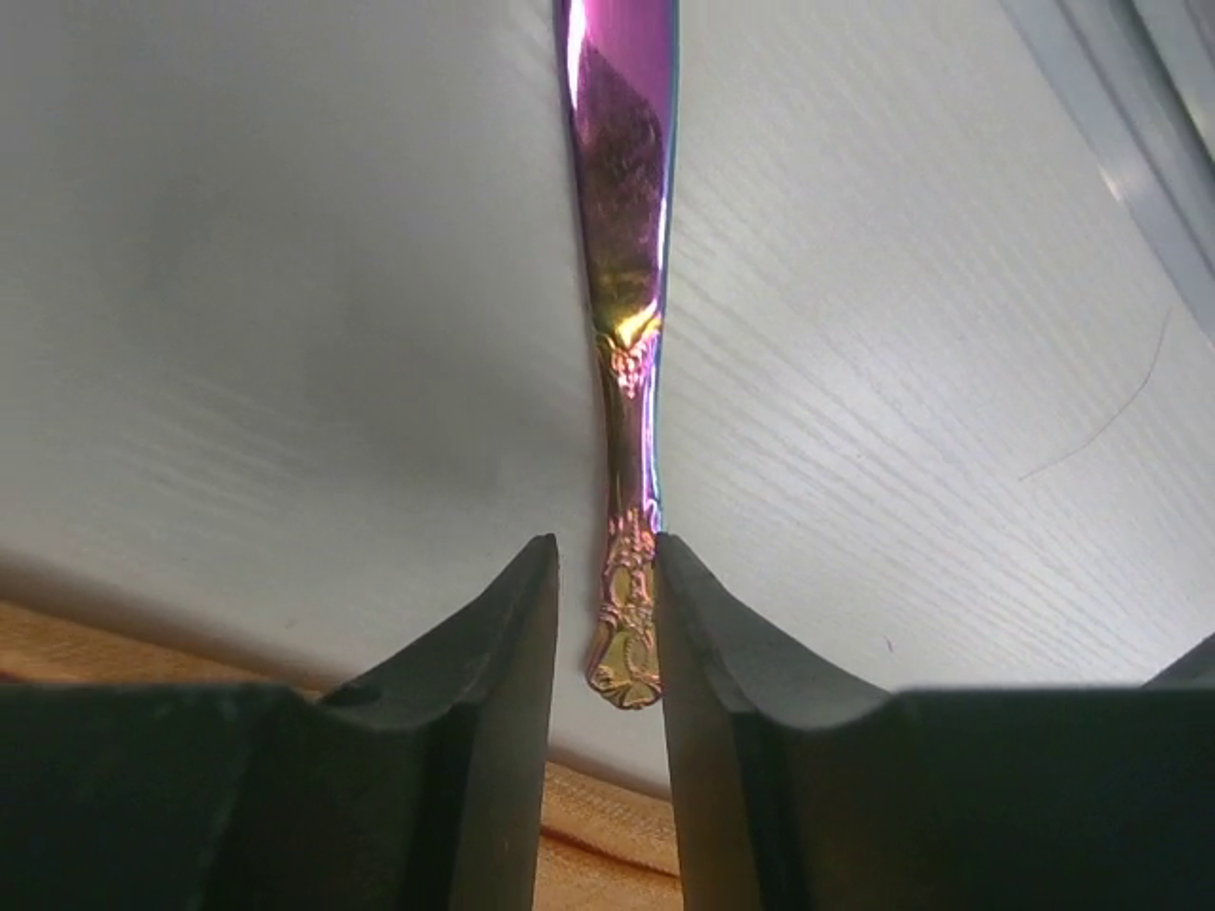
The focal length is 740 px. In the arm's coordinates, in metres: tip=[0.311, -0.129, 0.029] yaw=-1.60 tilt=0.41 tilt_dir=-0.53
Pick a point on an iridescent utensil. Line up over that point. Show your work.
Iridescent utensil: pixel (617, 42)
Going straight down, the gripper lands at: (588, 507)
Gap right in the image ~ 0.004 m
Gap up in the image ~ 0.089 m
Image right, in the arm's axes = (cos(yaw), sin(yaw)) = (cos(-1.60), sin(-1.60)) = (-0.029, -1.000)
Image up, in the arm's axes = (-sin(yaw), cos(yaw)) = (1.000, -0.029)
Move = gap right * image right + gap up * image up = 0.004 * (-0.029, -1.000) + 0.089 * (1.000, -0.029) = (0.089, -0.007) m
Goal = tip + move = (0.311, -0.129) + (0.089, -0.007) = (0.400, -0.136) m
Distance to move = sqrt(0.089**2 + (-0.007)**2) = 0.089 m
Already lined up (within 0.02 m)? 0.089 >= 0.02, so no
